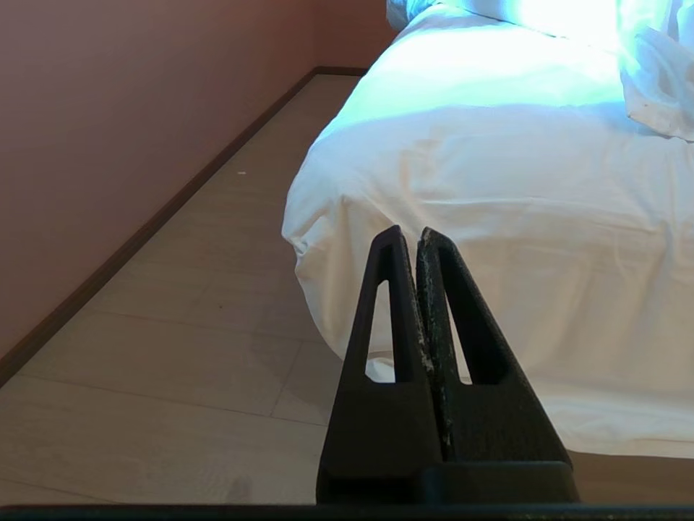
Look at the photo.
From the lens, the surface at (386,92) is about 23.3 in away.
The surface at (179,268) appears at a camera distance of 49.9 in.
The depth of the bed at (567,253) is 16.2 in.
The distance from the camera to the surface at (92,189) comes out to 46.3 in.
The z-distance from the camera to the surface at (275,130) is 78.2 in.
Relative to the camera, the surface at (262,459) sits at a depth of 32.1 in.
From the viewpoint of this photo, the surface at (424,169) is 17.9 in away.
